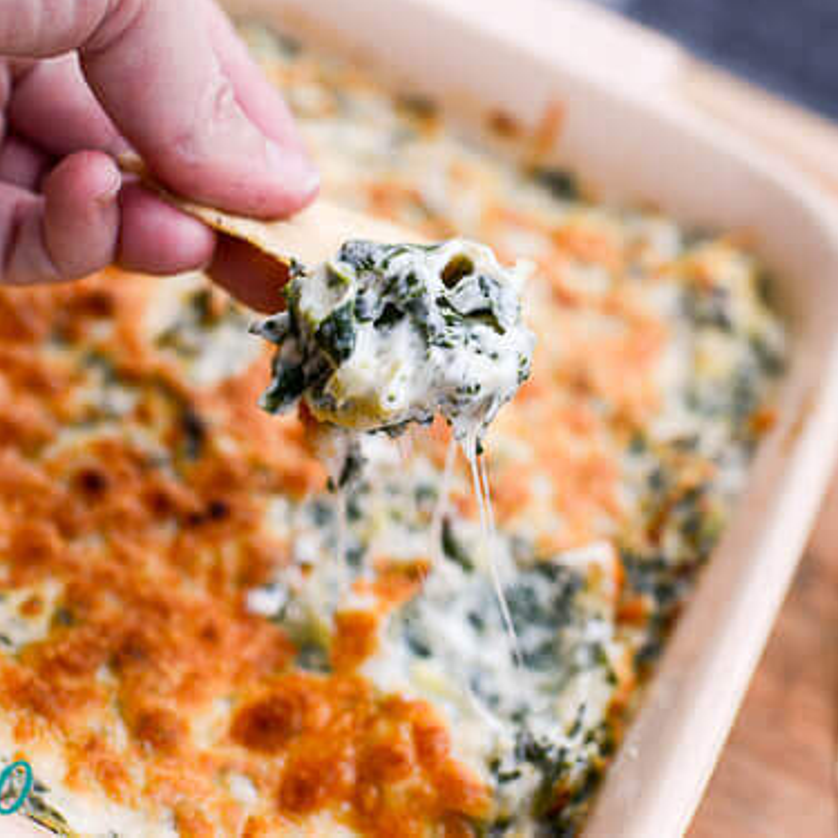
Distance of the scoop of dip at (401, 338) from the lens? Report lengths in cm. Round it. Measured from the camera, the scoop of dip at (401, 338) is 26 centimeters away.
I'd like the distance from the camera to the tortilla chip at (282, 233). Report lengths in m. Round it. In this image, the depth of the tortilla chip at (282, 233) is roughly 0.28 meters.
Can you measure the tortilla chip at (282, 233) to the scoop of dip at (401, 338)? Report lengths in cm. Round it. The actual distance between the tortilla chip at (282, 233) and the scoop of dip at (401, 338) is close to 4 centimeters.
